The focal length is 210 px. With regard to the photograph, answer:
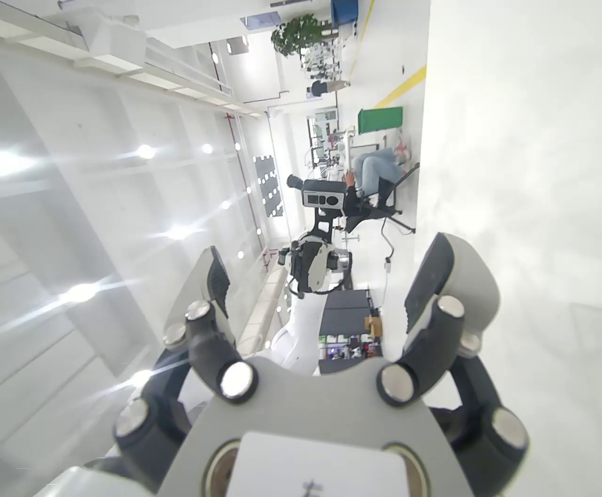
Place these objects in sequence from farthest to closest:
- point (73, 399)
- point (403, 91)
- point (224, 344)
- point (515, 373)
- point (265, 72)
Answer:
point (265, 72) > point (73, 399) > point (403, 91) > point (515, 373) > point (224, 344)

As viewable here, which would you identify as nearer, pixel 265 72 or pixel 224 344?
pixel 224 344

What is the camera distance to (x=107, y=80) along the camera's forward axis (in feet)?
12.675

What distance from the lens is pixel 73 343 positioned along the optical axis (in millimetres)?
3530

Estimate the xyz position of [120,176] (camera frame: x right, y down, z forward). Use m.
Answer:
(-3.777, -1.068, 3.984)

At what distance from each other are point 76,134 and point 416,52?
16.760 ft

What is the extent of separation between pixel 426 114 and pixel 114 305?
18.369 ft

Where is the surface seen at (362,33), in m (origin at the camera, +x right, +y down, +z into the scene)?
(0.784, -3.575, 3.759)

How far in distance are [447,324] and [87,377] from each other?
19.987ft

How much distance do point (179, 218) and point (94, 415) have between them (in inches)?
155.25

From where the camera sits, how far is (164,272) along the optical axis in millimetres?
4656

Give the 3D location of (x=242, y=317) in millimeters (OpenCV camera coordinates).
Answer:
(-2472, 2770, 6760)

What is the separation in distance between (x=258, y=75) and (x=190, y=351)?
7.939 metres

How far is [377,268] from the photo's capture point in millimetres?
4320

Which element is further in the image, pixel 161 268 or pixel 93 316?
pixel 161 268

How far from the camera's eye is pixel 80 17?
10.375 feet

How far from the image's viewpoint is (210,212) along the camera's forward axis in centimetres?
591.9

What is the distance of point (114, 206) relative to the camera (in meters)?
3.871

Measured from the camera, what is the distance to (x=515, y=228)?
0.208 metres

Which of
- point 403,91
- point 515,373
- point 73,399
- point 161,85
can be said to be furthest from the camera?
point 161,85

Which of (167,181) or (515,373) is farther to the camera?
(167,181)

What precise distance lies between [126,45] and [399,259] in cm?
566.2

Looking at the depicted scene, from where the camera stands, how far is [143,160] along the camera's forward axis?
4.359 metres
